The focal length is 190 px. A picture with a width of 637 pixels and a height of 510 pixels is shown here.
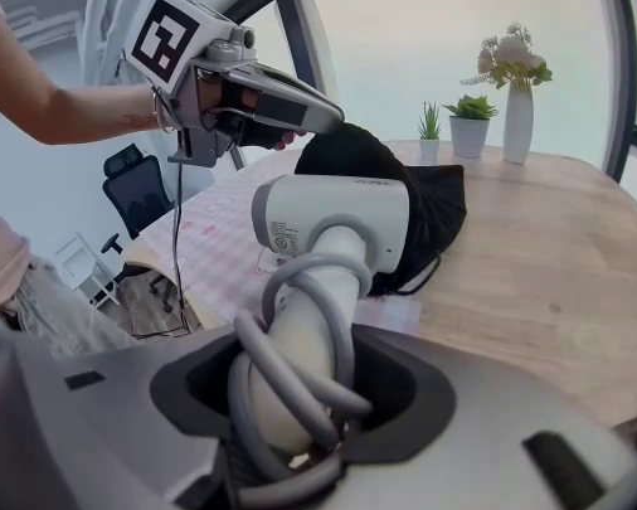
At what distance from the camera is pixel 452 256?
0.649 feet

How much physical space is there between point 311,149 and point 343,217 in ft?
0.29

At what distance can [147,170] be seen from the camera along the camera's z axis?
1.01 m

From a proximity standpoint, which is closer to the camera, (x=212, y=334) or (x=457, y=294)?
(x=212, y=334)

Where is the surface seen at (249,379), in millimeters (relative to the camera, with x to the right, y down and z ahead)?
(-28, 53, 71)

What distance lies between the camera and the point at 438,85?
0.62m

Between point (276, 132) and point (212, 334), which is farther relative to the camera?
point (276, 132)

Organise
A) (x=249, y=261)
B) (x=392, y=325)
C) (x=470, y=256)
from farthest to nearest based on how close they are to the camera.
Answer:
(x=249, y=261), (x=470, y=256), (x=392, y=325)

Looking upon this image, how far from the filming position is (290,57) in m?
0.77

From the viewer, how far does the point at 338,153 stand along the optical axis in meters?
0.16

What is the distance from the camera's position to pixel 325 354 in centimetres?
8.3

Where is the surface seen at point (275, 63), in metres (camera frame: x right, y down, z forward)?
(-0.254, -1.195, 0.827)

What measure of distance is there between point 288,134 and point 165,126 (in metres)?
0.14

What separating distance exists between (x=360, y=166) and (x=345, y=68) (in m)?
1.10

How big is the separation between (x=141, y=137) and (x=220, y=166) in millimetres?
937

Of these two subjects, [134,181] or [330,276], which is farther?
[134,181]

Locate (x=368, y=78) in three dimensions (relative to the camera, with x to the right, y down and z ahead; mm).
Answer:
(282, -909, 741)

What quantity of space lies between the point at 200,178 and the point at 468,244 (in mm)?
1931

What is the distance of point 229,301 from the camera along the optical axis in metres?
0.22

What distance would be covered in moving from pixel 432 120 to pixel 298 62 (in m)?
0.88

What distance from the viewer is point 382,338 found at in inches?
3.43

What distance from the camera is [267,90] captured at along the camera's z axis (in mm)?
106

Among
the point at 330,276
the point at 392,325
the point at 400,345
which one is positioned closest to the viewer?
the point at 400,345
